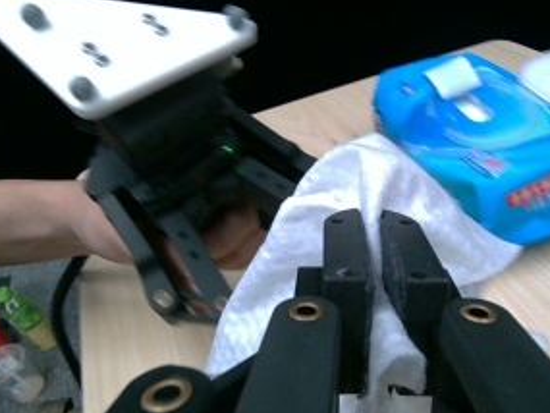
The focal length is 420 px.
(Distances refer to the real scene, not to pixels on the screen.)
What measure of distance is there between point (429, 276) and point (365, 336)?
0.051ft

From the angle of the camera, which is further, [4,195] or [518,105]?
[518,105]

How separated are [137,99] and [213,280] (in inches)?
2.71

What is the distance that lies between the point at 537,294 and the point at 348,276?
251mm

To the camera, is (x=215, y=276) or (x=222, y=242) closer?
(x=215, y=276)

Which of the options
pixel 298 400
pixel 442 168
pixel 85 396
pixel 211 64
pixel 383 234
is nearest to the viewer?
pixel 298 400

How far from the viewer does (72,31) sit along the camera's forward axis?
5.43 inches

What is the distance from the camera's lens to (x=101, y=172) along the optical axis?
179 millimetres

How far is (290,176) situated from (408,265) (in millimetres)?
119

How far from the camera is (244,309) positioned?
0.342 feet

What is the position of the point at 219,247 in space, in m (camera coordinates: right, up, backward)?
(-0.028, -0.021, -0.217)

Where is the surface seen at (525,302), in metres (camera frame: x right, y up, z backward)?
(0.165, -0.063, -0.257)

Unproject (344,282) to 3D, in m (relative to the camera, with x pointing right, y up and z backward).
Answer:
(0.012, -0.013, -0.071)

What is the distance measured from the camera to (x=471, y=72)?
0.352m

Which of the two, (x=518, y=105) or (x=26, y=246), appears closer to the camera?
(x=26, y=246)

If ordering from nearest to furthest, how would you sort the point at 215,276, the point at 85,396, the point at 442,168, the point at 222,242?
1. the point at 215,276
2. the point at 222,242
3. the point at 85,396
4. the point at 442,168

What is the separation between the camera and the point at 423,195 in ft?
0.396

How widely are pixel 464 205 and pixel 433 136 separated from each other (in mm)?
76

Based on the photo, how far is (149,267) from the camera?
162 mm

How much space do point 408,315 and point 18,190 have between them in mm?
292

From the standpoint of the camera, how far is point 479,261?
11.2 cm

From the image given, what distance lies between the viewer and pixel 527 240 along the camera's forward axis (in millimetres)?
267

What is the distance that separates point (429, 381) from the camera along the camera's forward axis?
0.070 m
